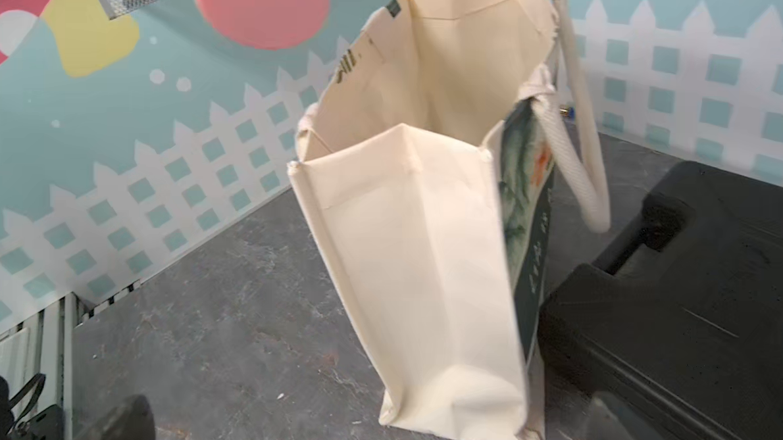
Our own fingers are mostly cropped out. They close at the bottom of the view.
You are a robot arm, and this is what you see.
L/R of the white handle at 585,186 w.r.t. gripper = right
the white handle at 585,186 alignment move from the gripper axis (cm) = right 12.8; down 3.6
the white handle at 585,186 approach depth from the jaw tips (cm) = 17.7
